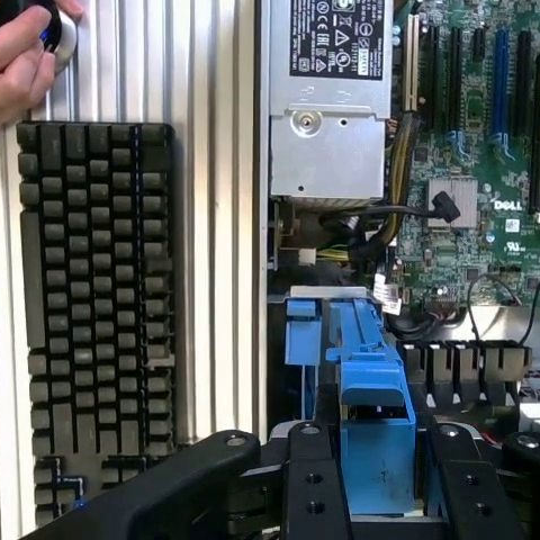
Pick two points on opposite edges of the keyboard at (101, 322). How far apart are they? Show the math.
Physical size ≈ 12.1 cm
Opposite edges: (26, 324), (174, 322)
Size in the image = √((174 - 26)² + (324 - 322)²) = 148 px
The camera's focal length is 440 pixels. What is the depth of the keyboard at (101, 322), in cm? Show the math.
Depth = focal length · physical size / size in the image = 440 · 12.1 / 148 = 36.0 cm
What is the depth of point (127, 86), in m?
0.391
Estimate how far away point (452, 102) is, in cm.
38.2
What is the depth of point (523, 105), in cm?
39.2
